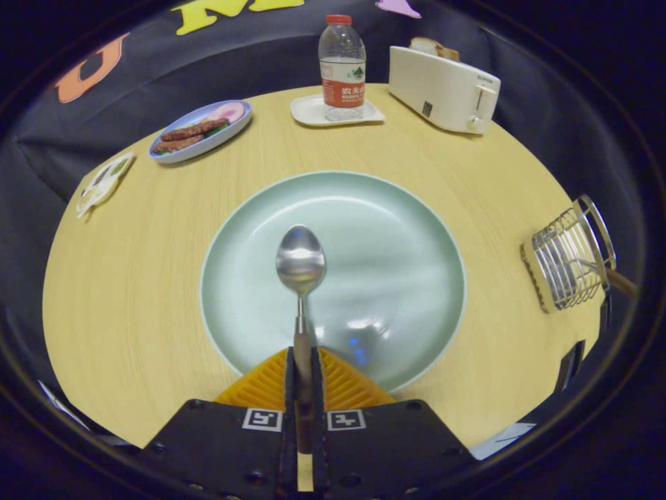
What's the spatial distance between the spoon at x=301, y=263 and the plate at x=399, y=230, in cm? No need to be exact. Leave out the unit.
10
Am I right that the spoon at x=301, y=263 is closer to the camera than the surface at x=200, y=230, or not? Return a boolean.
true
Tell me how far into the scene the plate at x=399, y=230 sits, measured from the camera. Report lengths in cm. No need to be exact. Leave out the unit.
20
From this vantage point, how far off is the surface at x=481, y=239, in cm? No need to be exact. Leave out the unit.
20
